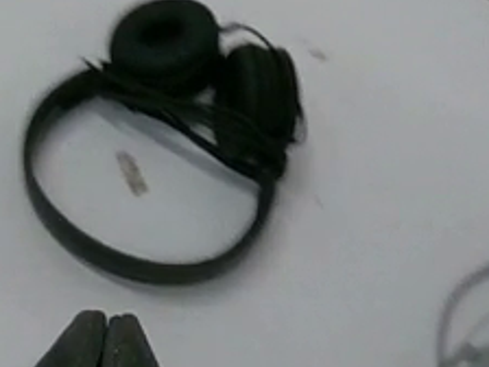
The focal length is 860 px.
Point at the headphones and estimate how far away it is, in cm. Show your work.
Position in the image: (171, 60)
Endpoints: (53, 87), (274, 198)
Span in the image = √((274 − 53)² + (198 − 87)²) = 247 px
Physical span ≈ 14.3 cm
Depth = focal length × physical span / span in the image = 860 × 14.3 / 247 = 49.8 cm
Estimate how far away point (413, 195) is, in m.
0.53
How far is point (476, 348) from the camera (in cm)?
42.2
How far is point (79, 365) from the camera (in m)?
0.12
